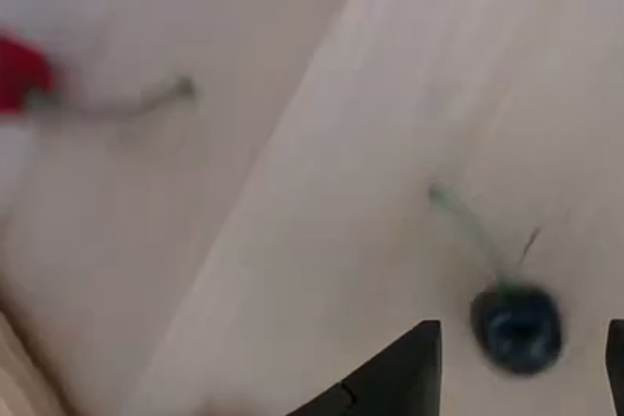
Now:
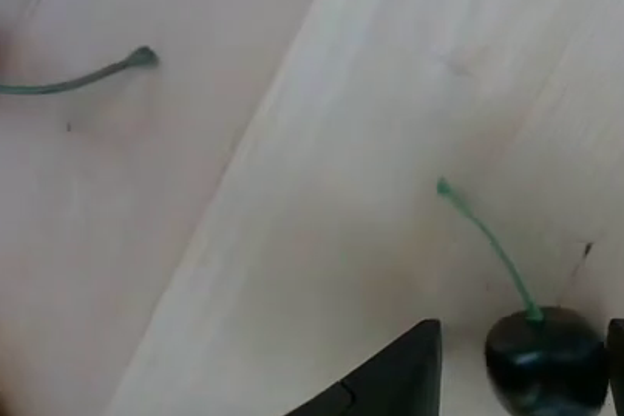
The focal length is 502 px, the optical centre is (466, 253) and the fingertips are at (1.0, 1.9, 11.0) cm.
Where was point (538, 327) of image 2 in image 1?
[507, 292]
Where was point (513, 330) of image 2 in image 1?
[487, 297]
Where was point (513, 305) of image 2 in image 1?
[487, 280]
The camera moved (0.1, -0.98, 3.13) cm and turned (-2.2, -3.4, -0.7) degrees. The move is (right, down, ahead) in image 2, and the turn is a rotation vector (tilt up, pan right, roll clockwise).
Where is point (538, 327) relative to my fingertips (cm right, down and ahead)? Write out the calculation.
Same point in image 1: (507, 292)
Lens distortion: small
Without the rotation = (507, 292) rotated by (2.2, 3.4, 0.7) degrees = (537, 274)
Shift in y = 274 − 327 = -53 px
Pixels from centre = 274 − 253 = 21 px
Depth = (focal length × move down − pixels from centre × move ahead) / shift = (502 × (-0.98) − 21 × 3.13) / (-53) = (-491.96 − 65.73) / (-53) = -557.69 / (-53) = 10.5 cm
Right of the camera = (x − centre x) × depth / focal length = (538 − 466) × 10.5 / 502 = 1.5 cm
Down from the camera = (y − centre y) × depth / focal length = (327 − 253) × 10.5 / 502 = 1.5 cm
Offset = (right, down, depth) − fingertips = (1.5, 1.5, 10.5) − (1.0, 1.9, 11.0) = (0.5, -0.4, -0.5) cm
Between the fingers? yes
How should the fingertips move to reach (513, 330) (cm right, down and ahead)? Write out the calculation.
Same point in image 1: (487, 297)
Lens distortion: small
Without the rotation = (487, 297) rotated by (2.2, 3.4, 0.7) degrees = (516, 278)
Shift in y = 278 − 330 = -52 px
Pixels from centre = 278 − 253 = 25 px
Depth = (focal length × move down − pixels from centre × move ahead) / shift = (502 × (-0.98) − 25 × 3.13) / (-52) = (-491.96 − 78.25) / (-52) = -570.21 / (-52) = 11.0 cm
Right of the camera = (x − centre x) × depth / focal length = (513 − 466) × 11.0 / 502 = 1.0 cm
Down from the camera = (y − centre y) × depth / focal length = (330 − 253) × 11.0 / 502 = 1.7 cm
Offset = (right, down, depth) − fingertips = (1.0, 1.7, 11.0) − (1.0, 1.9, 11.0) = (0.0, -0.2, 0.0) cm
Between the fingers? yes
